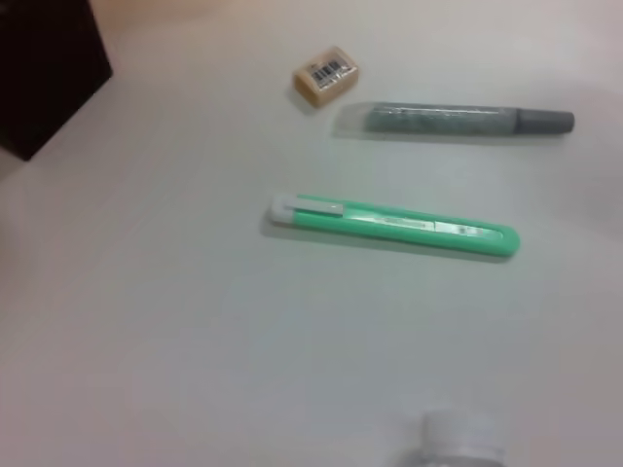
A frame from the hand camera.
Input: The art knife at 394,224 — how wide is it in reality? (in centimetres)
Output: roughly 1.7 centimetres
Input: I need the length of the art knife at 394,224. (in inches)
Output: Around 5.0 inches, longest side.
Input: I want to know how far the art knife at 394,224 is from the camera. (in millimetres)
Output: Roughly 295 millimetres from the viewpoint.
